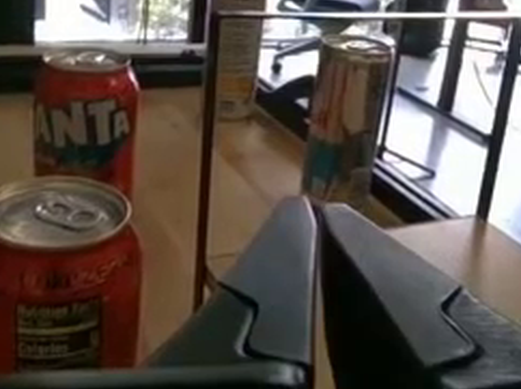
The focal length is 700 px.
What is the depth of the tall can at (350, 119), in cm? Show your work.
Physical size ≈ 5.1 cm
Edge pixels: (310, 112), (380, 125)
Apparent size = √((380 - 310)² + (125 - 112)²) = 71 px
Distance from the camera = focal length · physical size / apparent size = 700 · 5.1 / 71 = 50.3 cm
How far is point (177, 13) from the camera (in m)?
3.189
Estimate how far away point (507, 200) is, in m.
2.675
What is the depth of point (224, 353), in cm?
6.0
